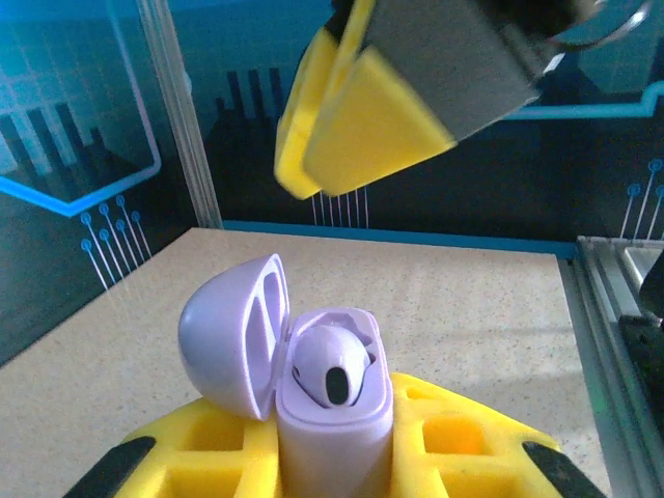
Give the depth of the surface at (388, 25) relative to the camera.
4.0 inches

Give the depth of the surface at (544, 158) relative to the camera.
24.9 inches

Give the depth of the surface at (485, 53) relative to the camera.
4.4 inches

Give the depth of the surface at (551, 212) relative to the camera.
26.3 inches

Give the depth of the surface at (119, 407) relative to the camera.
17.9 inches

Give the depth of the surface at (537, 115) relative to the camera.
23.8 inches

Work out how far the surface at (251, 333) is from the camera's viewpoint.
2.7 inches

